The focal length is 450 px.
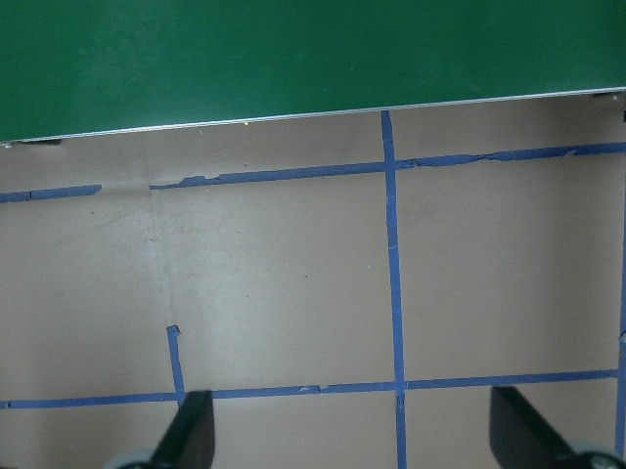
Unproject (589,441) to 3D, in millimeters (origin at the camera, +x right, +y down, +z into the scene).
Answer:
(304, 232, 502)

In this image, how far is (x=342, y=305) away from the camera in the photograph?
0.490 meters

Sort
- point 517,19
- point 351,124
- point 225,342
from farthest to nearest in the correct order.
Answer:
point 225,342
point 351,124
point 517,19

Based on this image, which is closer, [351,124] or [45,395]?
[351,124]

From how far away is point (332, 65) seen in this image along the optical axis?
37.3 cm

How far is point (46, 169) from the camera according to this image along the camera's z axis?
47.9cm

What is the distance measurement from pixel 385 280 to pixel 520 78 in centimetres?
23.0

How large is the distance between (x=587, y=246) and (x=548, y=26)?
0.749 ft

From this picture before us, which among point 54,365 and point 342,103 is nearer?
point 342,103

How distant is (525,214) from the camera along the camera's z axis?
46.5 centimetres

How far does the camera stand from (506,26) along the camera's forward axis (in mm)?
365

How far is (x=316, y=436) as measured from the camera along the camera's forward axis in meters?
0.516

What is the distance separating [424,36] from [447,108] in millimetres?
101

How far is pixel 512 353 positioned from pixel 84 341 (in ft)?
1.556

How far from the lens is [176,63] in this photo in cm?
37.8

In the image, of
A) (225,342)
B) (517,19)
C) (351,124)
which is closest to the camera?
(517,19)

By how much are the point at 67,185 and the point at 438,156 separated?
39.0cm

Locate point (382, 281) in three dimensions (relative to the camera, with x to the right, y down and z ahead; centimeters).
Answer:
(7.0, 5.1, 48.3)

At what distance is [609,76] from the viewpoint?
36.7 centimetres

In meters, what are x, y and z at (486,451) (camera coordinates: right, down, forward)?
(0.191, 0.247, 0.510)

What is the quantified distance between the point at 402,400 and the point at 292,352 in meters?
0.134

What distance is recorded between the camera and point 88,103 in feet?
1.266

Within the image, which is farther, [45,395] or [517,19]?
[45,395]
